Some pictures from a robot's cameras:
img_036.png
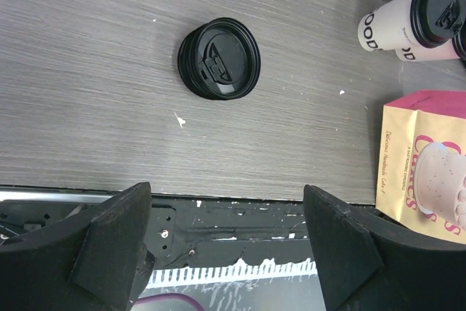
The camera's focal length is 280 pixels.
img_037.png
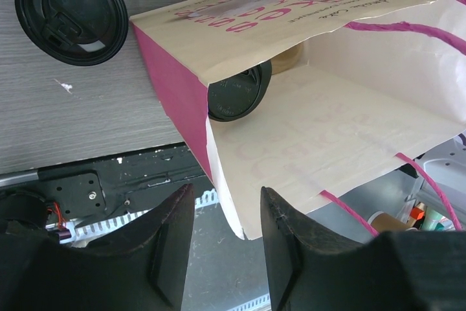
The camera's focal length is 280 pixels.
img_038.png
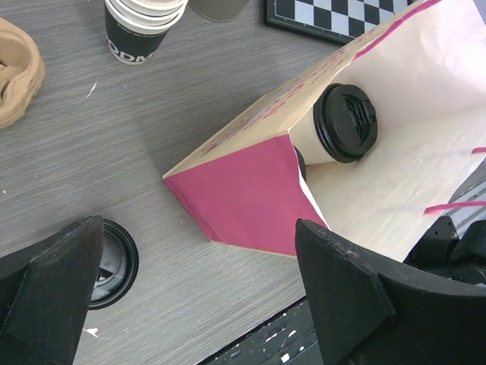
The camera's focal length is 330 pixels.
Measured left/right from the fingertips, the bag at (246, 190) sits 1.4in right.
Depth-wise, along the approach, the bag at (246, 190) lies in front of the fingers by 3.2in.
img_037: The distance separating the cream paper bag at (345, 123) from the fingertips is 6.7in.
